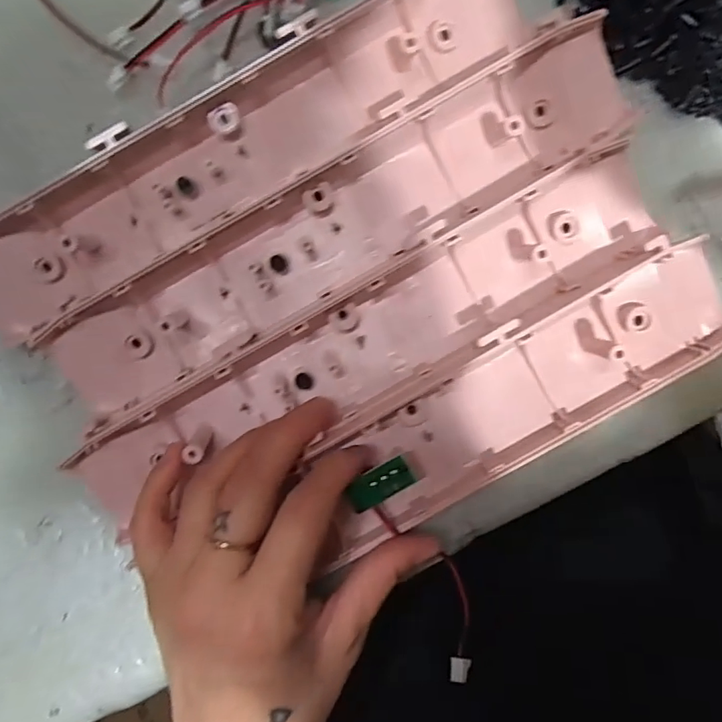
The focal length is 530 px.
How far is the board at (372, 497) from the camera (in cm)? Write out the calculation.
Opposite edges: (359, 474), (470, 668)
True span ≈ 9.9 cm
Span in the image = √((470 - 359)² + (668 - 474)²) = 224 px
Distance from the camera = focal length × true span / span in the image = 530 × 9.9 / 224 = 23.4 cm
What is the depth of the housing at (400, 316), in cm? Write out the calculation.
Opposite edges: (102, 503), (637, 197)
True span ≈ 27.0 cm
Span in the image = √((637 - 102)² + (503 - 197)²) = 616 px
Distance from the camera = focal length × true span / span in the image = 530 × 27.0 / 616 = 23.2 cm
